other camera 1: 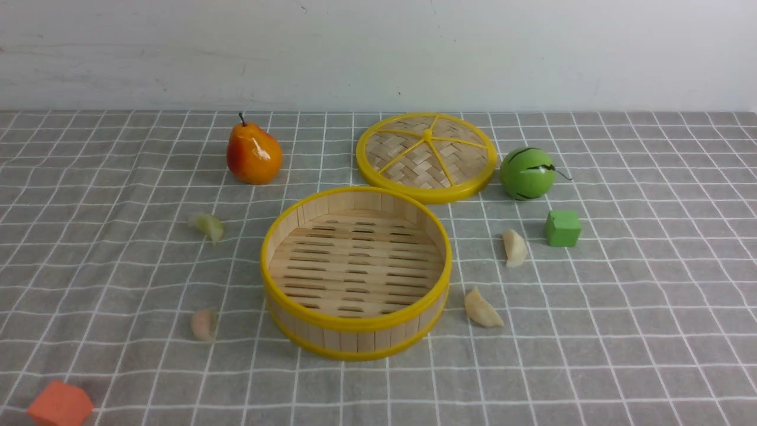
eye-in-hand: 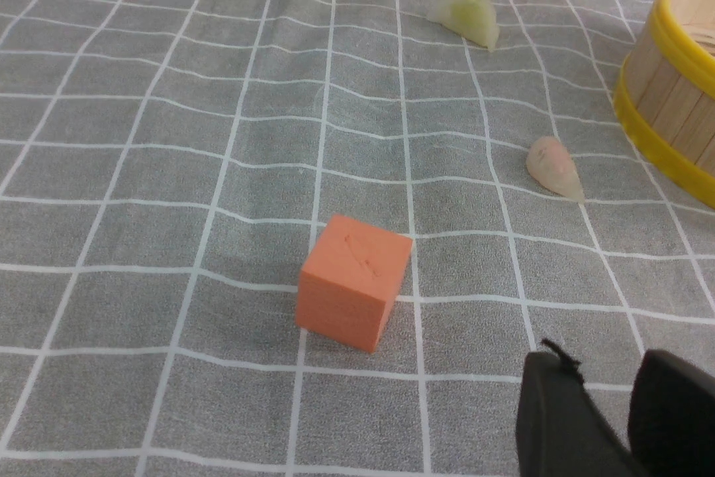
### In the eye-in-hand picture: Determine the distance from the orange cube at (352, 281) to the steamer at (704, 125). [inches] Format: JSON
{"estimate_in": 9.2}

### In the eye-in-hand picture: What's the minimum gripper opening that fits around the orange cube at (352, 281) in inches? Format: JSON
{"estimate_in": 1.4}

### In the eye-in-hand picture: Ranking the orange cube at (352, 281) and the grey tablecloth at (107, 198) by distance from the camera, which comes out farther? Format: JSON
{"estimate": "grey tablecloth"}

